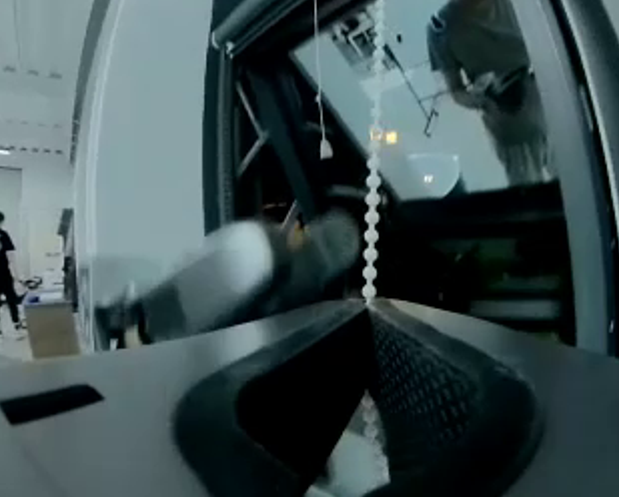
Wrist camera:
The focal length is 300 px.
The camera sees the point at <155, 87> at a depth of 644 millimetres.
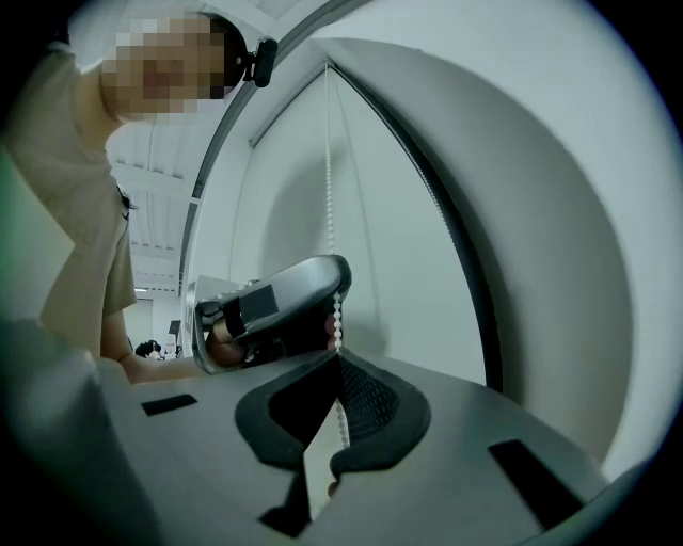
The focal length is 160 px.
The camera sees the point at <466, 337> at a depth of 131 millimetres.
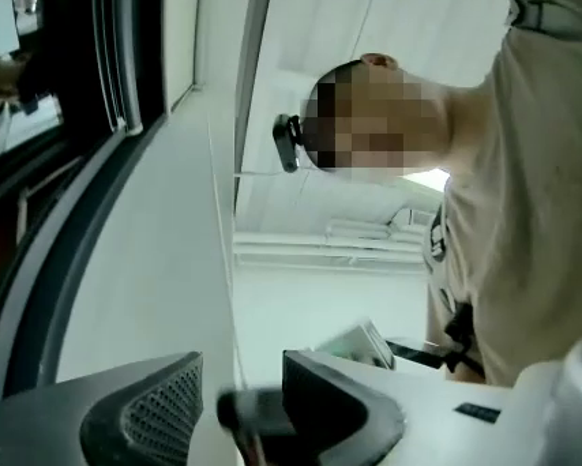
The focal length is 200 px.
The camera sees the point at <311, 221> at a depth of 2304 millimetres.
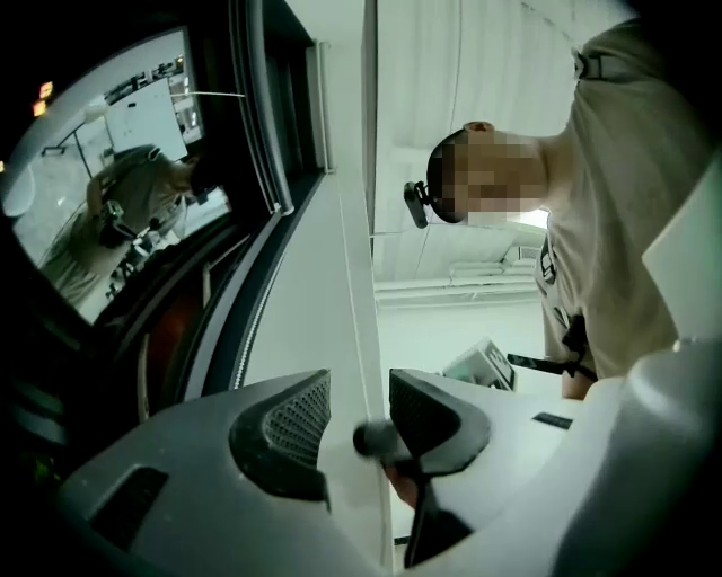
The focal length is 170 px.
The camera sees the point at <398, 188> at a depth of 1305 millimetres.
